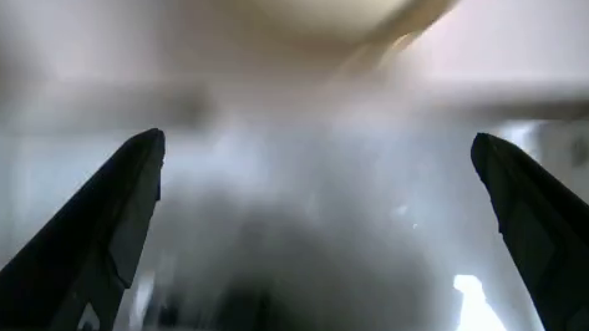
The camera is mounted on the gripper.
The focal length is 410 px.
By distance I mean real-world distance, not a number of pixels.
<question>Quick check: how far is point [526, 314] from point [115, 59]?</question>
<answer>around 658 mm</answer>
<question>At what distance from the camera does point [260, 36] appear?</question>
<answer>around 233 mm</answer>
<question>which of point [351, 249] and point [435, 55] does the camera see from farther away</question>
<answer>point [351, 249]</answer>
